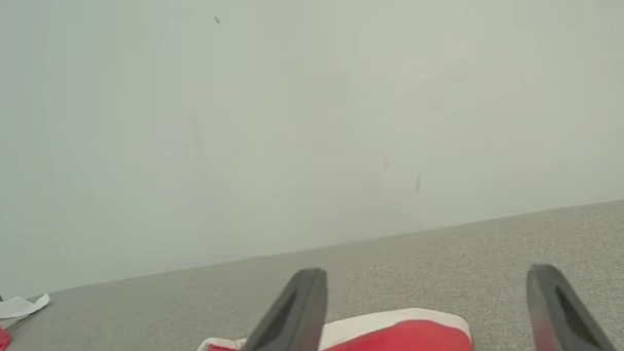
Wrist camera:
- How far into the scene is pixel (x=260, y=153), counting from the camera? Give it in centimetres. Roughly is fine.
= 71
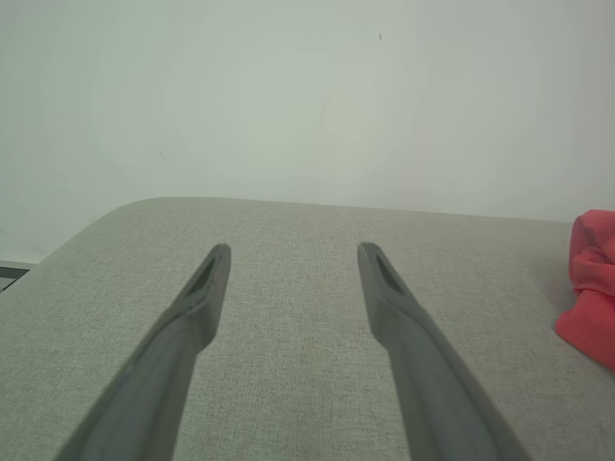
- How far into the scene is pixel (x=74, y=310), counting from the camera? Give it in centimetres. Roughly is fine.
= 25
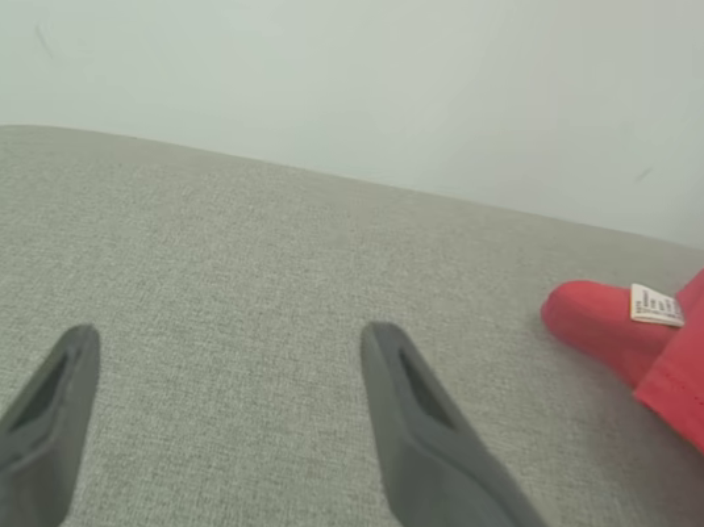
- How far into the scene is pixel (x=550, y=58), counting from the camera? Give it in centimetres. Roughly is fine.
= 61
